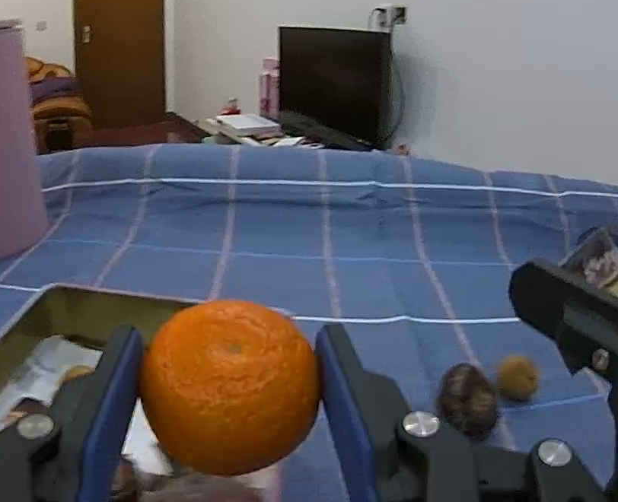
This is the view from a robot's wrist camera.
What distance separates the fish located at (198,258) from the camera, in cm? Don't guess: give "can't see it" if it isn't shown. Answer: can't see it
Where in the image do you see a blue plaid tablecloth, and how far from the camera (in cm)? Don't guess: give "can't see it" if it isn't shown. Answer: (318,232), 43.4 cm
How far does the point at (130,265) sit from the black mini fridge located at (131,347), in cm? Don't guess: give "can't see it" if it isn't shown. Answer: can't see it
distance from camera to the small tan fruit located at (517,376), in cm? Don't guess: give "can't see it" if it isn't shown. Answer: 25.4 cm
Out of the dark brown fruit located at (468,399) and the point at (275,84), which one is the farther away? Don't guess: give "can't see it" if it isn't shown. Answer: The point at (275,84)
